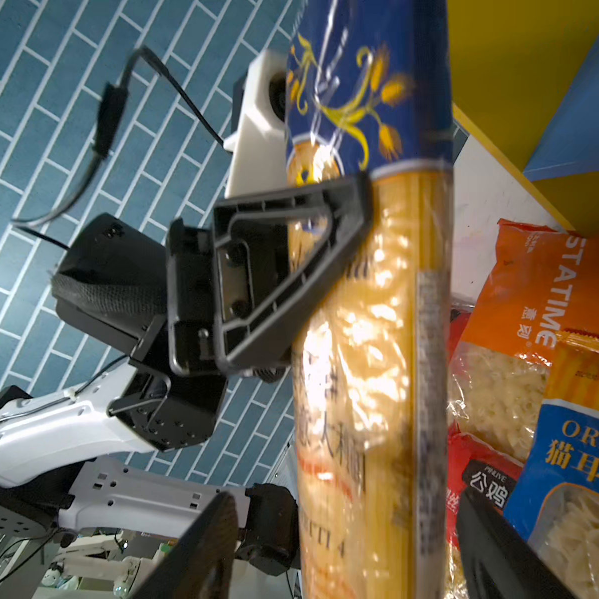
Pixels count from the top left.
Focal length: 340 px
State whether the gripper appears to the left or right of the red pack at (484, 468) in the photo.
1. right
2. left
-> 2.
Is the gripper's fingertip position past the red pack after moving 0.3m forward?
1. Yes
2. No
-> 1.
